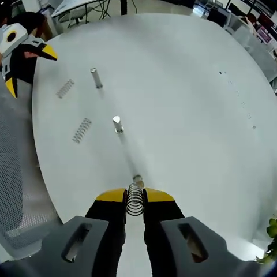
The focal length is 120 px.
Input: Who's farther from the camera here, the spot at pixel (164, 101) or the spot at pixel (70, 156)?
(A) the spot at pixel (70, 156) (B) the spot at pixel (164, 101)
Output: B
Input: the depth at the spot at pixel (56, 77)?
(A) 48.8cm (B) 25.4cm
Output: B
Input: With the spot at pixel (202, 219) as zero, what's the depth of the spot at pixel (130, 54)?
(A) 14.5cm (B) 8.1cm
Output: B
